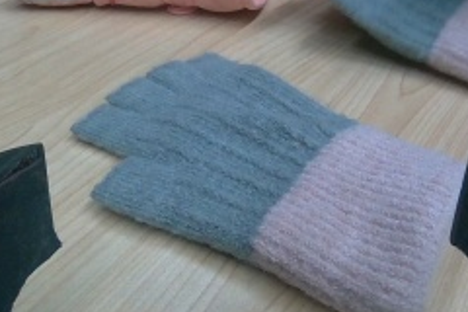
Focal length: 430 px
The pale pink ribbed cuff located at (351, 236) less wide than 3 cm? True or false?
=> False.
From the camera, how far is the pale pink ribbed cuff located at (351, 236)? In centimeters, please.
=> 13.5
